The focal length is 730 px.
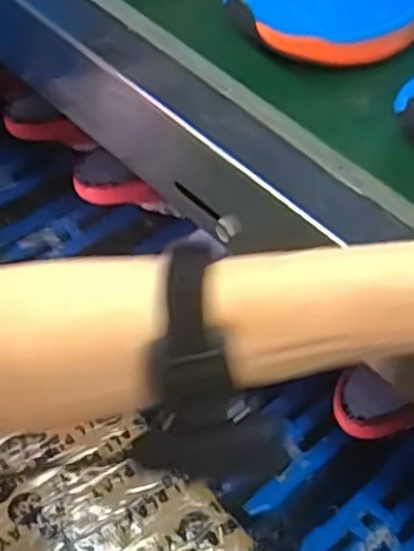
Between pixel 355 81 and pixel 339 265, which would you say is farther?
pixel 355 81

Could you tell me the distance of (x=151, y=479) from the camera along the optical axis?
70.4cm

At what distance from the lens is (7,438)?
2.417ft

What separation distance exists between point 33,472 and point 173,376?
47.6 centimetres

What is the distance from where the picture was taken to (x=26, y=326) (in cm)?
30.2

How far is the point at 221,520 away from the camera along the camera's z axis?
0.673 metres

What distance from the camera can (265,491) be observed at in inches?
28.66

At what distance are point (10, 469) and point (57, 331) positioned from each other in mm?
473

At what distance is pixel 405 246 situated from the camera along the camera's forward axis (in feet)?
0.930

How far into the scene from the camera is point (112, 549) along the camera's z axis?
2.177ft

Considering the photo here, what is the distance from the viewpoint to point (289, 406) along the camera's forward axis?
2.597 feet

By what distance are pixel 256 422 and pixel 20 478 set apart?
0.248 meters

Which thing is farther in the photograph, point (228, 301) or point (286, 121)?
point (286, 121)

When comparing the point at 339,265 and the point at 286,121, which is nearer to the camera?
the point at 339,265

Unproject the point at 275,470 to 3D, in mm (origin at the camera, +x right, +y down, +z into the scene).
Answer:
(71, 205, 741)

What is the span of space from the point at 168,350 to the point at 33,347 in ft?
0.182

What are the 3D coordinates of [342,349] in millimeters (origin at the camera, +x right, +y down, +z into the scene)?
(55, 30, 292)

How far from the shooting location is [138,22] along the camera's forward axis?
20.77 inches

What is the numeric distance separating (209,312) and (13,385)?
8.8 centimetres

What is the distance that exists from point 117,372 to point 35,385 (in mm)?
35

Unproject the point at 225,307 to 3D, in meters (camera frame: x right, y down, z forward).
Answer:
(0.008, 0.014, 0.294)
